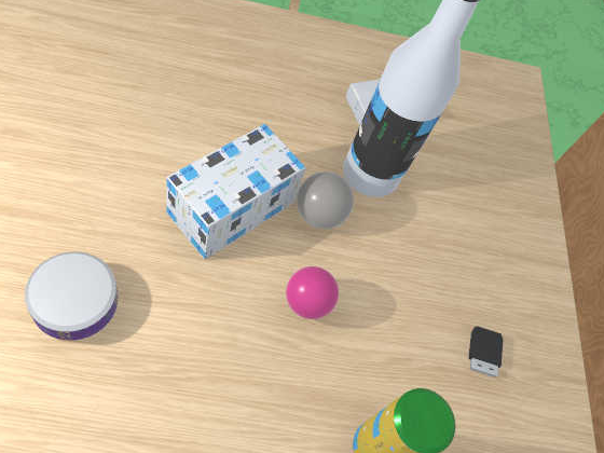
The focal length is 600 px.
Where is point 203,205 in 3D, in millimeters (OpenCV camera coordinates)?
(-101, -22, 609)

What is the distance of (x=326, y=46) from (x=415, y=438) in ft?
1.917

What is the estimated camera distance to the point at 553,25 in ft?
7.391

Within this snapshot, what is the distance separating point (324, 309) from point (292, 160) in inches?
6.60

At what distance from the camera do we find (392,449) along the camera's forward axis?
50.2cm

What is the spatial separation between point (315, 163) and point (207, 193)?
0.189 metres

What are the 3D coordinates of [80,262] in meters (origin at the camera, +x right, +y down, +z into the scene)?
(-0.223, 0.036, 0.597)

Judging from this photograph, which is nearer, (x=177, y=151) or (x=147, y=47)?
(x=177, y=151)

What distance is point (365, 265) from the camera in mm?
700

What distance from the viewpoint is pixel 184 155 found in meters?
0.726

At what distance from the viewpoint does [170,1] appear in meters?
0.851

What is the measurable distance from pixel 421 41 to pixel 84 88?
16.71 inches

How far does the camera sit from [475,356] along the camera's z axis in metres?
0.659

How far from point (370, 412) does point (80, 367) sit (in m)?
0.295

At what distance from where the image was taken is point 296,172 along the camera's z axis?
0.652 meters

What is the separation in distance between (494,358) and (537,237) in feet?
0.633

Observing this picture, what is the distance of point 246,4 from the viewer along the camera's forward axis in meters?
0.878

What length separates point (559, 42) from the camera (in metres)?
2.208

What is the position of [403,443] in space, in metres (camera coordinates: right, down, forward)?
(0.082, 0.175, 0.478)
